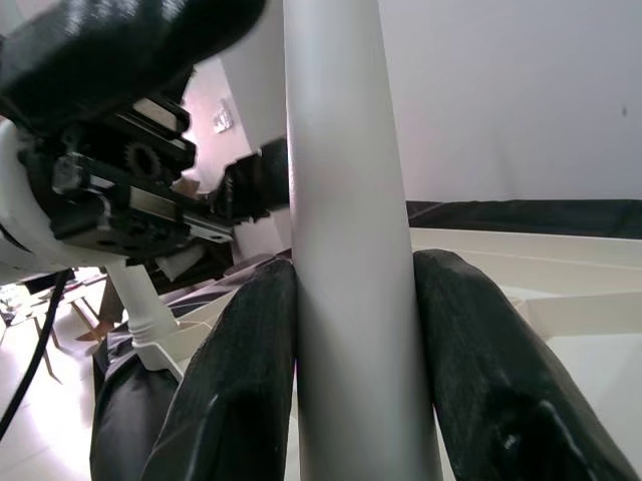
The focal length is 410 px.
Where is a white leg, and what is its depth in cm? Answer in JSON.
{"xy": [364, 408], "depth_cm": 7.4}
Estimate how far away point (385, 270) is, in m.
0.084
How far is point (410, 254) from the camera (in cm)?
9.1
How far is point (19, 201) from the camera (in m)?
0.133
